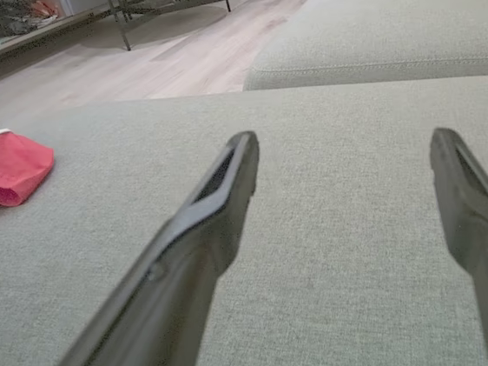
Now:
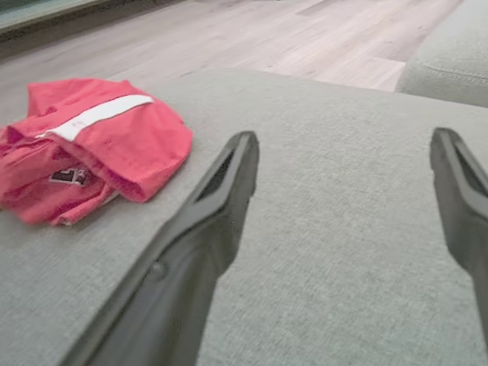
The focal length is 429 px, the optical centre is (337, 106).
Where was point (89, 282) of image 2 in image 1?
out of view
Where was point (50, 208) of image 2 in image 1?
out of view
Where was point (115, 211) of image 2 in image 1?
out of view
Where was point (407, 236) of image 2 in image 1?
hidden
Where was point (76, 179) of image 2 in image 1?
out of view
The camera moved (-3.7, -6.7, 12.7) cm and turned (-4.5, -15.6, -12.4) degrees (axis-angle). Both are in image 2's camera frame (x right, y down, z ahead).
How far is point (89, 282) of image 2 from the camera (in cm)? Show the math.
Match in image 1: out of view, so can't triangulate
Depth by eye ≈ 26.1 cm
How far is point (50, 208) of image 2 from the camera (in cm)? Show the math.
Match in image 1: out of view, so can't triangulate
Depth by eye ≈ 30.9 cm
